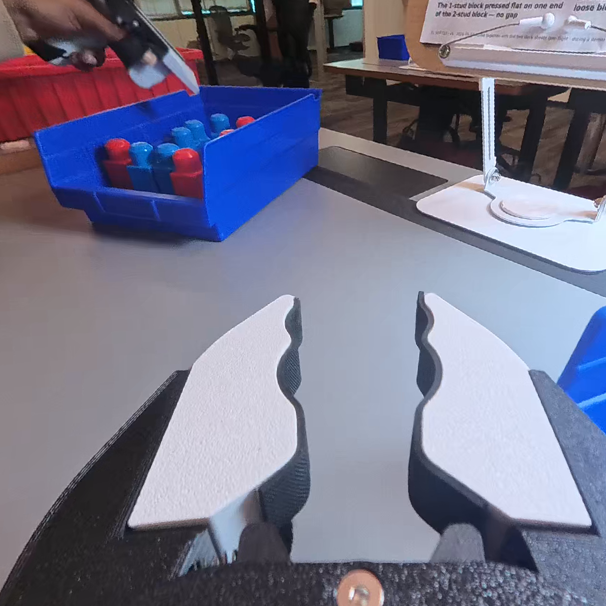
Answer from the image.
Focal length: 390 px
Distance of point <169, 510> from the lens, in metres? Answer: Maybe 0.066 metres.
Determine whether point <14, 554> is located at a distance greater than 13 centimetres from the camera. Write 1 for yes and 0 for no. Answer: 1
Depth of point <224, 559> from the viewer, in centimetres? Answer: About 6.7 centimetres.
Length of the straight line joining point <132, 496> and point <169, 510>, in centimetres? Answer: That's roughly 0.8 centimetres.
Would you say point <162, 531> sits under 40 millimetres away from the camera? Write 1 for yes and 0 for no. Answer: 0
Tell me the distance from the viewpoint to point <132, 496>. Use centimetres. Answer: Estimated at 6.9 centimetres.
